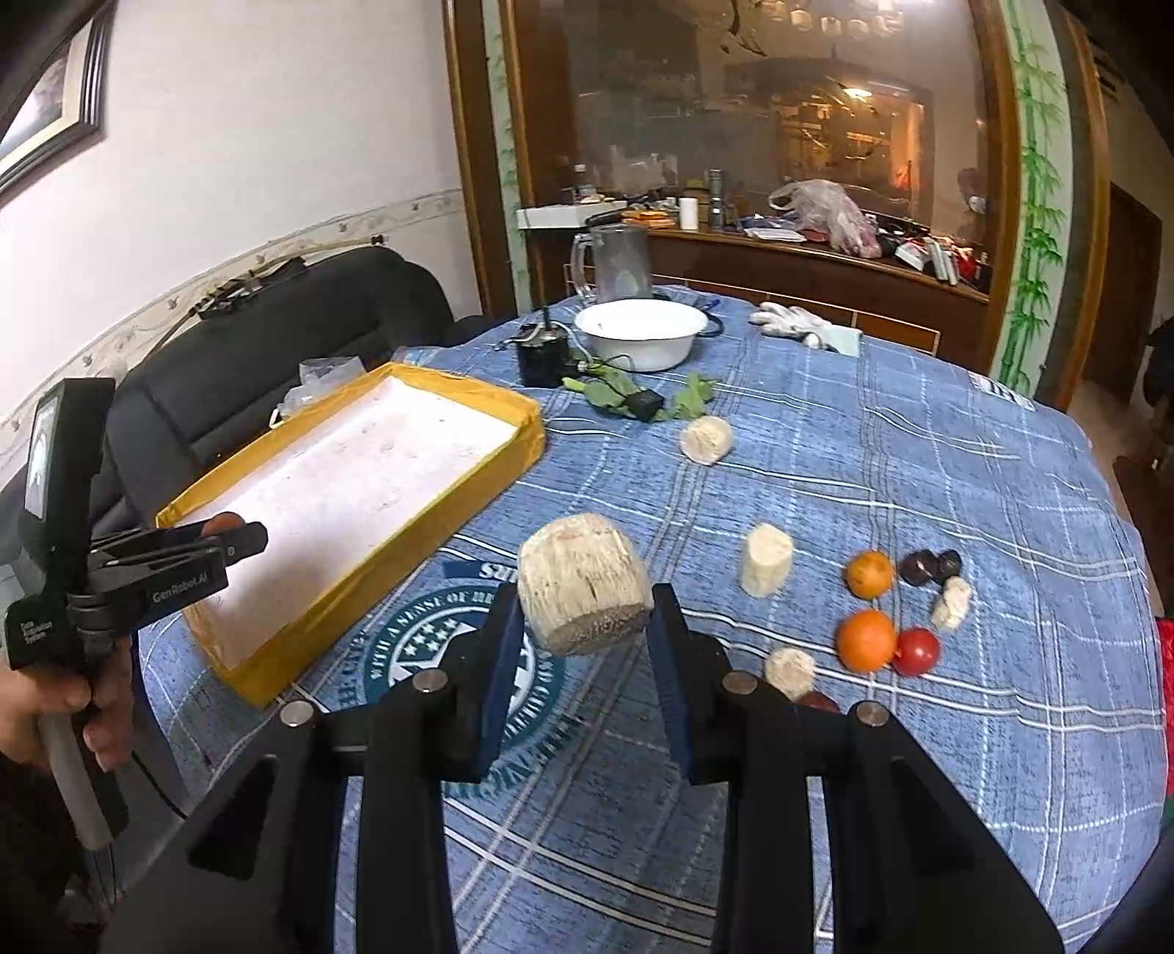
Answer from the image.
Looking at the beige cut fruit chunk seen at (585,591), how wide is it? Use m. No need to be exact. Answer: 0.03 metres.
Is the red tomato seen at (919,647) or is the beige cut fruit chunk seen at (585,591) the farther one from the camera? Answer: The red tomato.
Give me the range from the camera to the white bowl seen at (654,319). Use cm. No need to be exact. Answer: 53 centimetres.
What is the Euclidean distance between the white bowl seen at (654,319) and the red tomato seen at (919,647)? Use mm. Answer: 467 millimetres.
